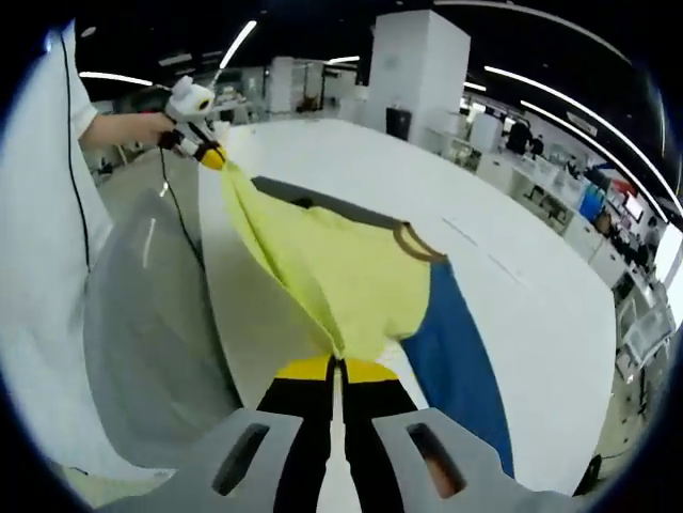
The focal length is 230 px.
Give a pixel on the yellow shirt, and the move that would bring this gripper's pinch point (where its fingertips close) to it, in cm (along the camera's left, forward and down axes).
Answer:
(342, 271), offset (0.3, 25.3, -3.0)

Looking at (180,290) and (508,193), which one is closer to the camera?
(180,290)

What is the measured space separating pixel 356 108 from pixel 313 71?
9.140 feet

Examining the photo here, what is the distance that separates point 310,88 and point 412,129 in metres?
3.811

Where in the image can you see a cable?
(181, 220)

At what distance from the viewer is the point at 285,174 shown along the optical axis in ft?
2.234

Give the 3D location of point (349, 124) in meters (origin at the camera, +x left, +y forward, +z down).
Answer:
(-0.096, 1.574, -1.047)

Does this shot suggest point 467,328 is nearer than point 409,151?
Yes

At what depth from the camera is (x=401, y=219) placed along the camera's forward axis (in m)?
0.532

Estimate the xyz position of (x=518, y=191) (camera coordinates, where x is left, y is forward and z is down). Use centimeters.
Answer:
(-224.5, 206.4, -80.9)

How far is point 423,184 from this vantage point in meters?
0.732

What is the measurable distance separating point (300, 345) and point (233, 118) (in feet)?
18.727

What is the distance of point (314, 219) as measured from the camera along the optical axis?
1.603ft

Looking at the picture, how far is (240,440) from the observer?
4.5 cm

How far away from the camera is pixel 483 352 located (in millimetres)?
274

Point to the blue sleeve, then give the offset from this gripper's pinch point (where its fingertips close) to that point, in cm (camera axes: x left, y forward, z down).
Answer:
(454, 353), offset (-15.7, 14.7, 8.3)

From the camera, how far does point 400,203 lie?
59.3cm

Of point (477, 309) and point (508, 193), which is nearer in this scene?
point (477, 309)

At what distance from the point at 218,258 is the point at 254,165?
511 millimetres

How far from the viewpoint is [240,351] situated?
0.257m
